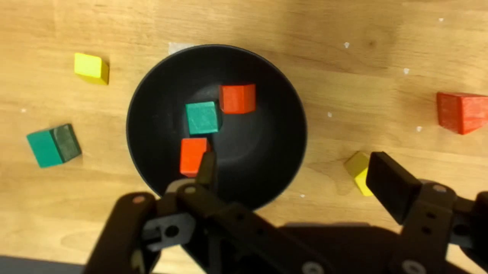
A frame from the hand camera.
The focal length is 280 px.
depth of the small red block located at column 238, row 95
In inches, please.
10.8 in
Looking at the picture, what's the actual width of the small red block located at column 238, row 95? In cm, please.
3.7 cm
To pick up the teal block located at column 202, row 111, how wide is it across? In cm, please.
3.4 cm
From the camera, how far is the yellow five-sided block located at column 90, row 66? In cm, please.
29.3 cm
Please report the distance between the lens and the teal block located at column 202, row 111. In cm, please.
29.3 cm
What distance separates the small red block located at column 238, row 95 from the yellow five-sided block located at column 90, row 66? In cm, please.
15.9 cm
